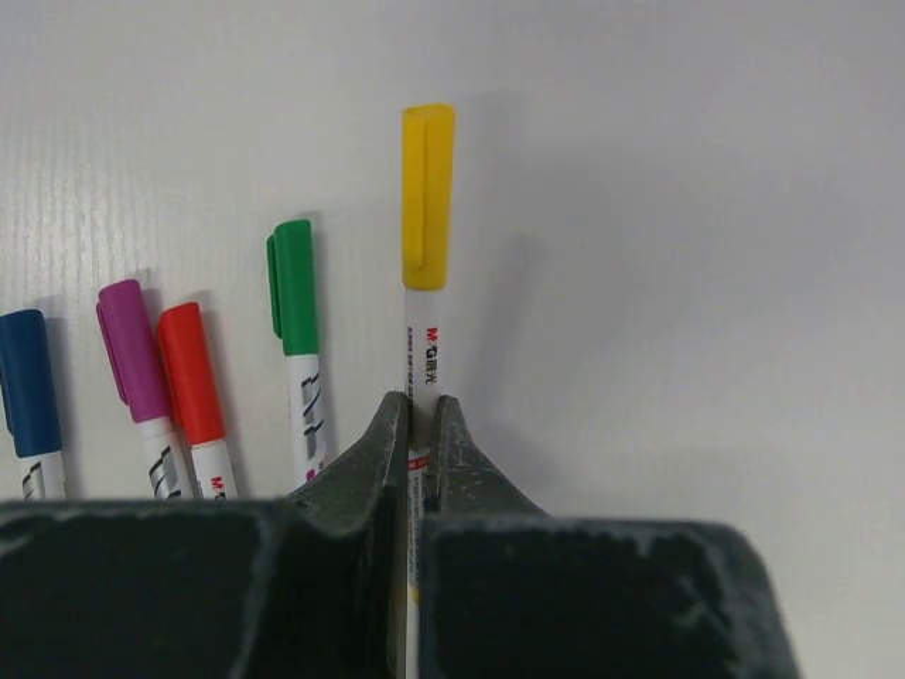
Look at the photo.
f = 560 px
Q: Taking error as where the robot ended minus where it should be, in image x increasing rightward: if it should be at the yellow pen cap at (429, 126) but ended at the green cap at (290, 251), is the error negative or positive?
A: negative
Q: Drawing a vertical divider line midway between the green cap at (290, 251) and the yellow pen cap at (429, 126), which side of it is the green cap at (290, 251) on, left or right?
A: left
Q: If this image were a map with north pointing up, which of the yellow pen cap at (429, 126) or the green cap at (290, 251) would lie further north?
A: the yellow pen cap
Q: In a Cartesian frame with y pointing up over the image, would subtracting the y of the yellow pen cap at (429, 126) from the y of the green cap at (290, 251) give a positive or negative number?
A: negative
